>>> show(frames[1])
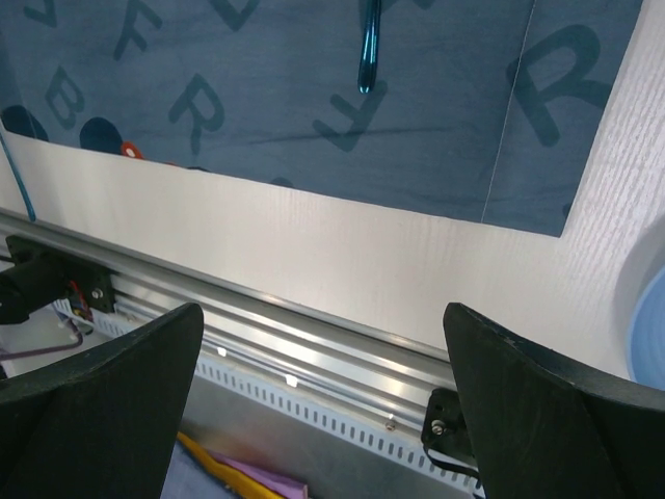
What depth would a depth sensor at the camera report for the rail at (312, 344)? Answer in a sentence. The camera is 41.0 cm from the rail at (312, 344).
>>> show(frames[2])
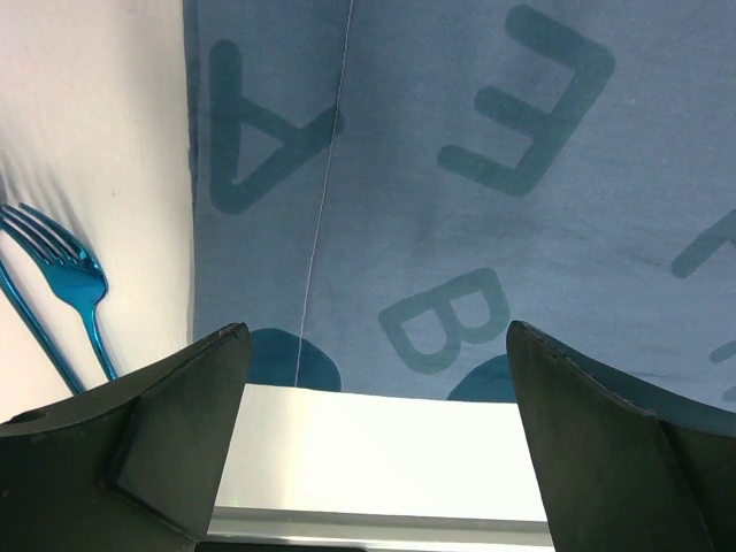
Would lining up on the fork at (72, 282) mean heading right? No
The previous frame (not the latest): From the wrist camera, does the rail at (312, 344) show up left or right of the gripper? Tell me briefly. Left, as far as I can tell.
